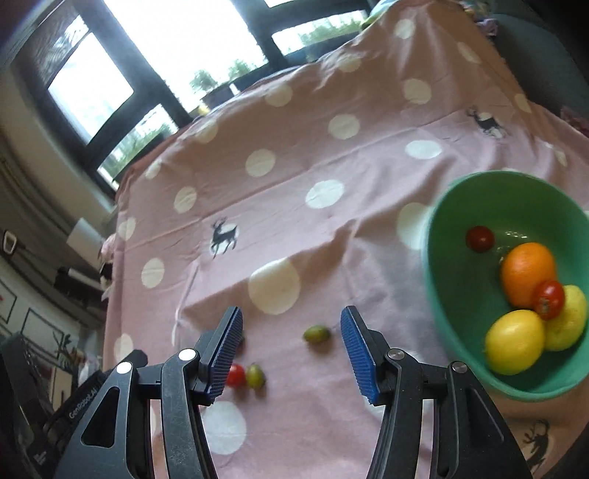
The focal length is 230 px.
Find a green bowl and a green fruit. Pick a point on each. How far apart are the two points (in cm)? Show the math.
Green bowl: pixel (459, 294), depth: about 16.1 cm
Green fruit: pixel (316, 334), depth: about 21.0 cm
Difference across the image: about 13.3 cm
Depth difference = 21.0 - 16.1 = 4.9 cm
Straight-line distance = sqrt(difference across the image^2 + depth difference^2) = sqrt(13.3^2 + 4.9^2) = 14.2 cm
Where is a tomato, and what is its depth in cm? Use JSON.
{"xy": [235, 375], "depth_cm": 21.4}
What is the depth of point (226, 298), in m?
0.282
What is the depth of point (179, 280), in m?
0.399
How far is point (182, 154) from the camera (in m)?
0.491
